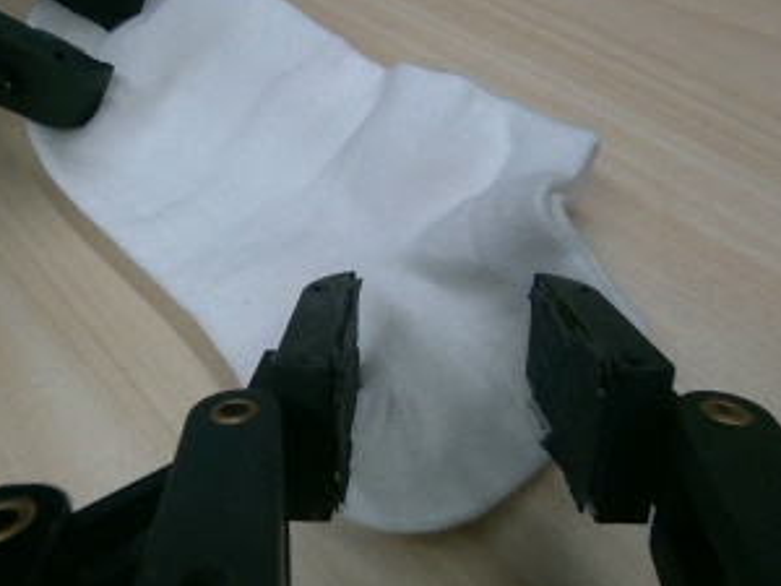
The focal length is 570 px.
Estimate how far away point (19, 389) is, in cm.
12.8
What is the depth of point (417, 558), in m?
0.095
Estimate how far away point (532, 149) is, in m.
0.114
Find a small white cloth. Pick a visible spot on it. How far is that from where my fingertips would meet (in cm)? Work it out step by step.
Where the fingertips would meet: pixel (439, 316), depth ~ 11.2 cm
Small white cloth: pixel (279, 162), depth ~ 13.8 cm
Forward = object depth - fingertip depth = 13.8 - 11.2 = 2.6 cm
Right of the fingertips ~ -3.7 cm
Down from the fingertips ~ -3.6 cm
Total distance = sqrt(forward**2 + right**2 + down**2) = sqrt(2.6**2 + (-3.7)**2 + (-3.6)**2) = 5.8 cm
